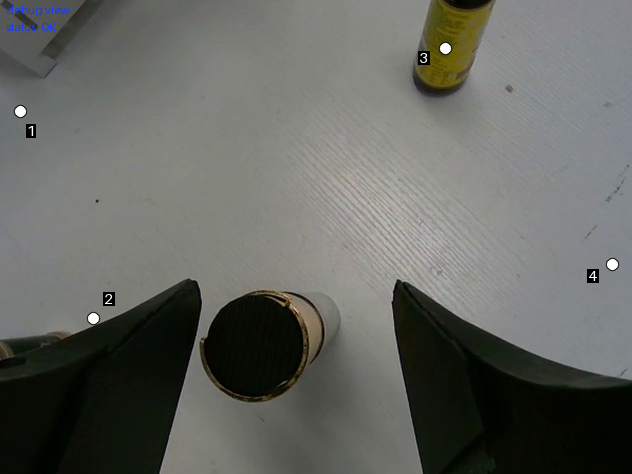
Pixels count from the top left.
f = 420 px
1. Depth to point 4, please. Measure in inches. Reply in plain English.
Roughly 12.0 inches from the viewpoint.
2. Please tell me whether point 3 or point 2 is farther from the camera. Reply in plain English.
Point 2 is further away.
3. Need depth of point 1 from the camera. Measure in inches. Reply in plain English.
15.4 inches from the camera.
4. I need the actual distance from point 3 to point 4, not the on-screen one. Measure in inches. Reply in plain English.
It's about 7.8 inches.
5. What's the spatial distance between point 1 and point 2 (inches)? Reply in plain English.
Best guess: 8.4 inches.
